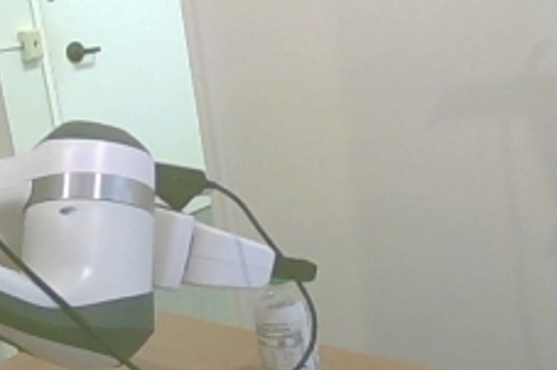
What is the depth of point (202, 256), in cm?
79.6
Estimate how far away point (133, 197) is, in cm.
70.9
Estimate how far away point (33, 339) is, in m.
0.660
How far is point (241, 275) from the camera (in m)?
0.810
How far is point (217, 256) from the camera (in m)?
0.798
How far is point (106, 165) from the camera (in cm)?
70.1
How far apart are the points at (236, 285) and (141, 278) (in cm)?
12.5
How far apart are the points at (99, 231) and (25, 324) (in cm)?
8.7
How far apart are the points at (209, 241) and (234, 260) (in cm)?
2.7
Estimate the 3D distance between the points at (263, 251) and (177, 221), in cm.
8.1
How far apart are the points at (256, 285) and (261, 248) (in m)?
0.031
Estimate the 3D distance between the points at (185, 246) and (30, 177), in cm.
14.2
